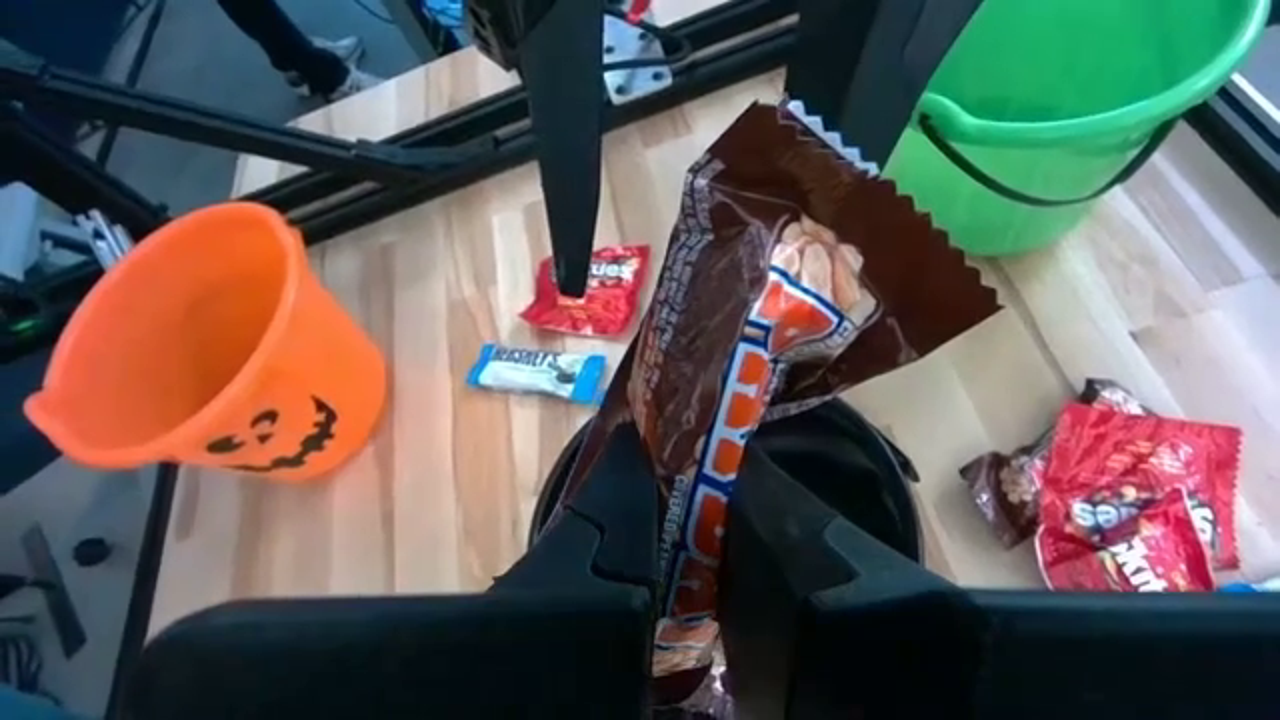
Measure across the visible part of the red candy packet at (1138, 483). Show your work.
Real size ≈ 8.0 cm
Endpoints: (1046, 470), (1232, 498)
Size in pixels = √((1232 - 1046)² + (498 - 470)²) = 188 px
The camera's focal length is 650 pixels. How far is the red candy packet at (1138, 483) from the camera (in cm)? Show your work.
Distance from the camera = focal length × real size / size in pixels = 650 × 8.0 / 188 = 27.7 cm
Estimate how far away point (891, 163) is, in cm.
34.4
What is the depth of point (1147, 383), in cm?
32.7
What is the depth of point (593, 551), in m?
0.066
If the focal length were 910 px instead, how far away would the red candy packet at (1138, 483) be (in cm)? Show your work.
Distance from the camera = focal length × real size / size in pixels = 910 × 8.0 / 188 = 38.7 cm
